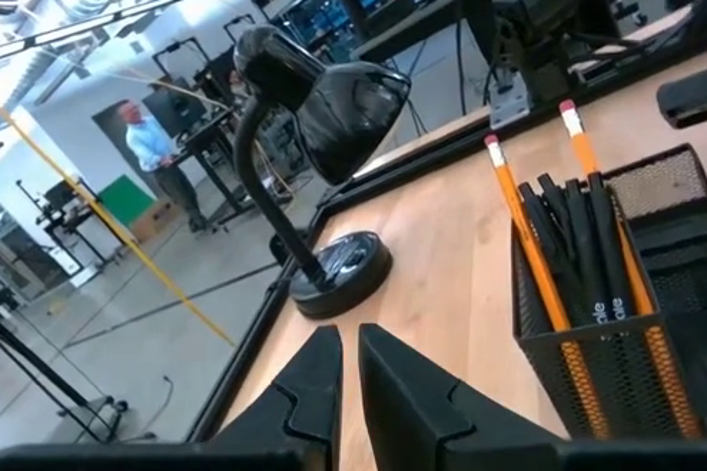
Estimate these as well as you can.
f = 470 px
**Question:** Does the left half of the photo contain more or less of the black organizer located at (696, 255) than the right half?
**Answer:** less

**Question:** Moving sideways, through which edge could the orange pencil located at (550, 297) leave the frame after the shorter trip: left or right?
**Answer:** right

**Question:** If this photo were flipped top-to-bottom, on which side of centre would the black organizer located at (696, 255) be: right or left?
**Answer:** right

